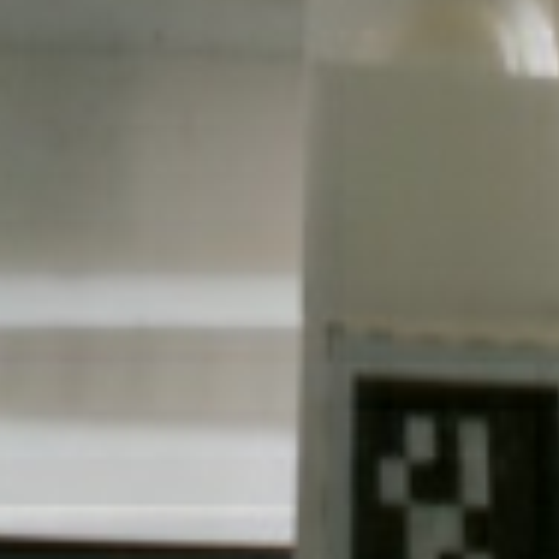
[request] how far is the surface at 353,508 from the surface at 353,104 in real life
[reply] Around 2.6 cm.
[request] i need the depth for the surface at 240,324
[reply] Depth: 14.2 cm.
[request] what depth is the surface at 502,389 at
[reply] 9.0 cm.
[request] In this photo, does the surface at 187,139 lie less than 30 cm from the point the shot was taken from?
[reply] yep
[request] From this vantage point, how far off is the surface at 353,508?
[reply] The surface at 353,508 sits about 8.7 cm away.
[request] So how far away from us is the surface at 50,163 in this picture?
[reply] I'd say 14.6 cm.
